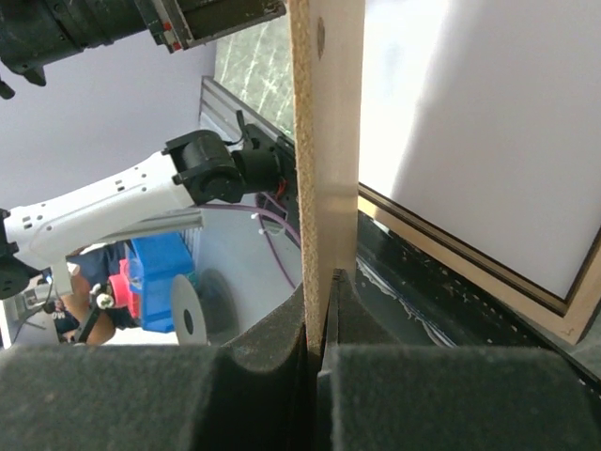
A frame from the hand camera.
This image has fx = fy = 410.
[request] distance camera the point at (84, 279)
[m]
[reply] 1.60 meters.
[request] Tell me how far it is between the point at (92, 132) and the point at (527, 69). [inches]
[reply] 27 inches.
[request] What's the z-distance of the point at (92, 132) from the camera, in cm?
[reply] 74 centimeters.
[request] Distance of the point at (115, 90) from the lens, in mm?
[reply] 725 millimeters.
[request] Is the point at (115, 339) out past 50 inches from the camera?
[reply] Yep.
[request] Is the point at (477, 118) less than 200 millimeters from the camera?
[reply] Nope.
